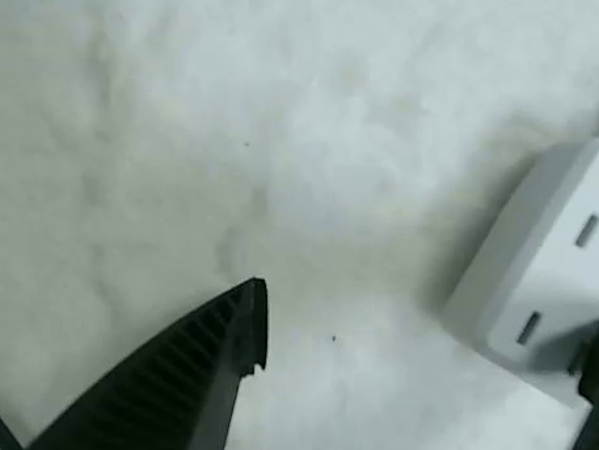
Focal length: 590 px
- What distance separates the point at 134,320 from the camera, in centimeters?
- Around 13.8 centimeters.
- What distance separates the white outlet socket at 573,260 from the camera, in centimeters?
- Around 11.9 centimeters.
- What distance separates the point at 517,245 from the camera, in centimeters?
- Around 12.4 centimeters.
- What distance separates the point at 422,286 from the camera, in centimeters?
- Around 13.8 centimeters.
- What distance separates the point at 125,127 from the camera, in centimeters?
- Around 13.3 centimeters.
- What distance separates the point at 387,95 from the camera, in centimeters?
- Around 13.3 centimeters.
